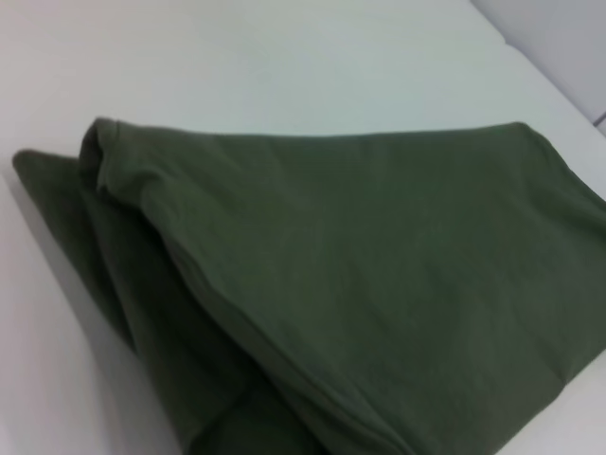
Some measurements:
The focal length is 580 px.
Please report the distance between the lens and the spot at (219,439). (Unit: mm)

229 millimeters.

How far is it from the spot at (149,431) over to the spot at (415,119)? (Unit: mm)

399 millimeters.

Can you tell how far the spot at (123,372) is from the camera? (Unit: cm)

23 centimeters.

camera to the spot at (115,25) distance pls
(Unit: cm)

38 centimeters.

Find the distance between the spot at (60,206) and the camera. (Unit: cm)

26 centimeters.

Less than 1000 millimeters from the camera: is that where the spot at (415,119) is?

Yep.

